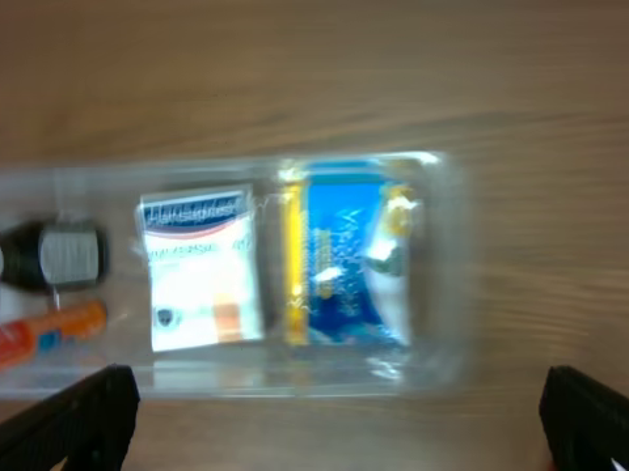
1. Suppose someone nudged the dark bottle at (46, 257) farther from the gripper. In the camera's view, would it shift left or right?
left
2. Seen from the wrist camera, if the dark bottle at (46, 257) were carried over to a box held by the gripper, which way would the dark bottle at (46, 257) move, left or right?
right
